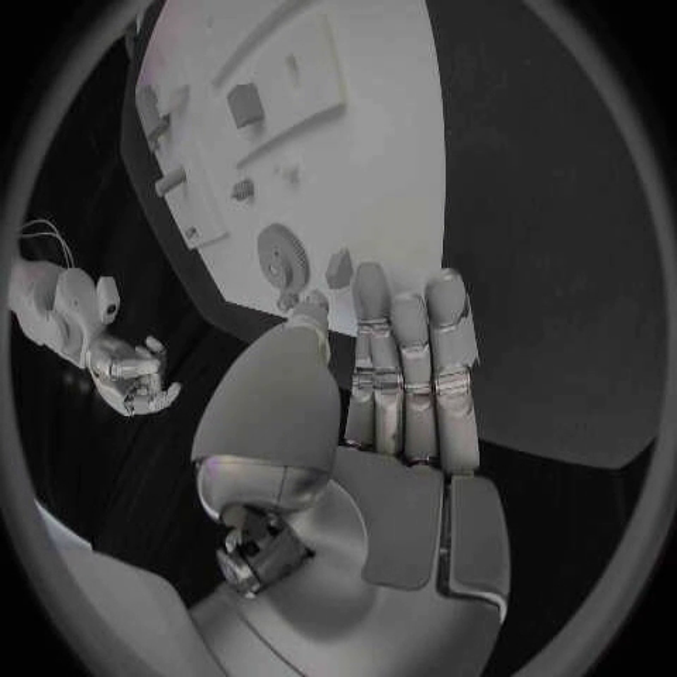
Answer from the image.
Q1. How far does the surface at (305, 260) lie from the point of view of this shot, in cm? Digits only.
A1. 16.6

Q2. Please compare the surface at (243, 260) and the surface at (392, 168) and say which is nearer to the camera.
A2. surface at (392, 168)

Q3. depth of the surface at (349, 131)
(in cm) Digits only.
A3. 8.7

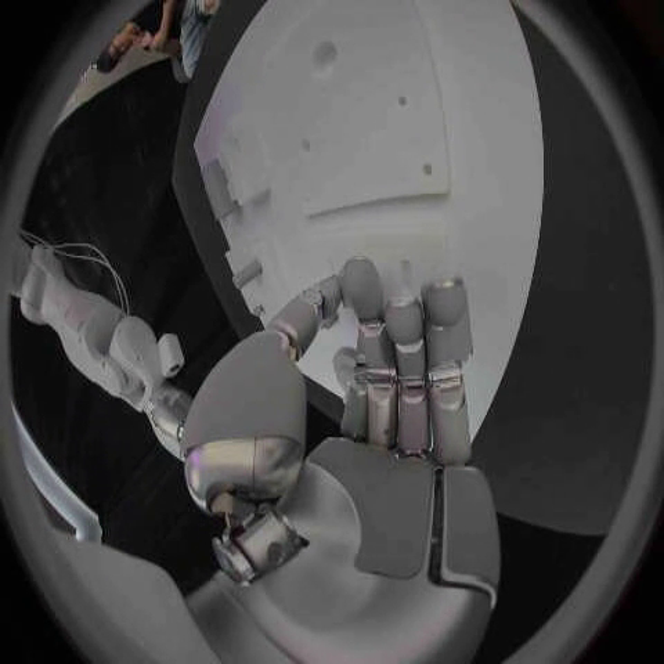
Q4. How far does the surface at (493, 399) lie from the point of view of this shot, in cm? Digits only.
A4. 12.5

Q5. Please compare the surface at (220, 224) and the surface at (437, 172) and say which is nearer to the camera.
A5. surface at (437, 172)

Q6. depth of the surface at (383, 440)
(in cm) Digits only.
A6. 9.4

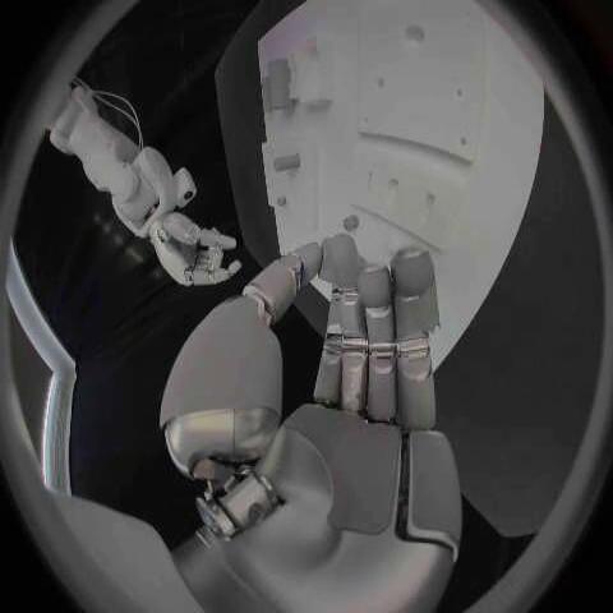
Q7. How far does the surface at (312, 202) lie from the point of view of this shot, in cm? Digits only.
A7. 23.5

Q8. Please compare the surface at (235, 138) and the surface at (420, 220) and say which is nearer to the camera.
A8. surface at (420, 220)

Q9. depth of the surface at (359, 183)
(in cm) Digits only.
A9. 16.7

